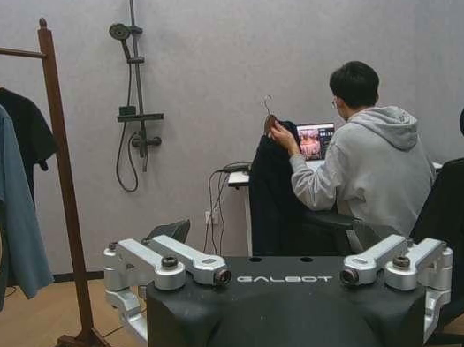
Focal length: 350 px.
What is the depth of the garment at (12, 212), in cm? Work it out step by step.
Physical span: about 56.2 cm
Endpoints: (3, 109), (20, 287)
Span in the image = sqrt((20 - 3)^2 + (287 - 109)^2) = 179 px
Distance = focal length * physical span / span in the image = 350 * 56.2 / 179 = 109.9 cm
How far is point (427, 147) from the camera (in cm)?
210.3
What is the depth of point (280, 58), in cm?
221.7
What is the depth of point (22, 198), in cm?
107.6
